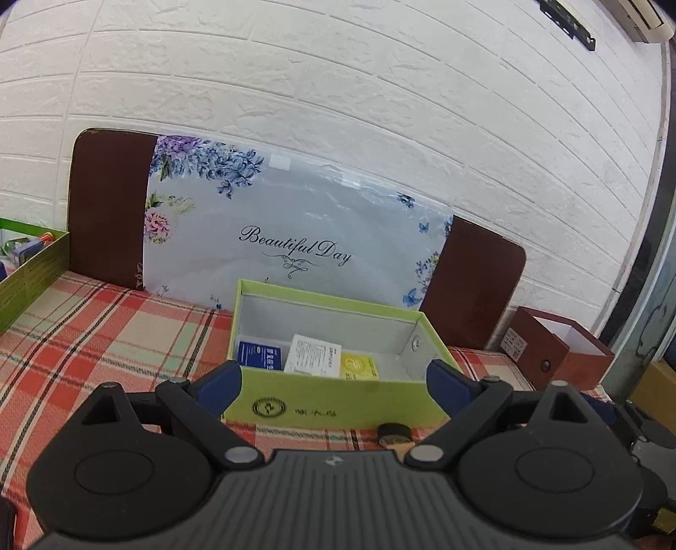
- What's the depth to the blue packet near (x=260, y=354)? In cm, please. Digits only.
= 38.8
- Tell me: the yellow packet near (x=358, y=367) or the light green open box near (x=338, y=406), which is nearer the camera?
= light green open box
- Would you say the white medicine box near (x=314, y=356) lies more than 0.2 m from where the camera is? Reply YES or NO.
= YES
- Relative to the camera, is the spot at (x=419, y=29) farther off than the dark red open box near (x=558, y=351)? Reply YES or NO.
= NO
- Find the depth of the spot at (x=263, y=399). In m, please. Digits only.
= 0.289
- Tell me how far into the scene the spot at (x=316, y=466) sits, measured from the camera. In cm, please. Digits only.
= 5.6
